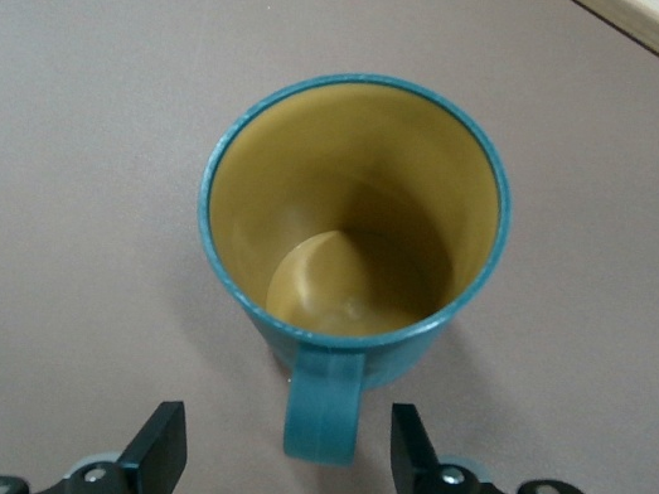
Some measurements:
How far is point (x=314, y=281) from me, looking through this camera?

22.2 centimeters

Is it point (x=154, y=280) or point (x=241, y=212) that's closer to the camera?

point (x=241, y=212)

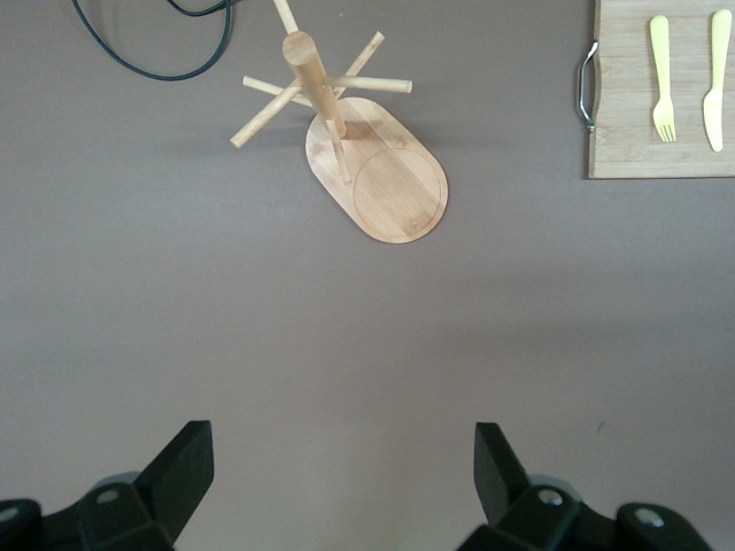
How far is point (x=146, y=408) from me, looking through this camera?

66.4 centimeters

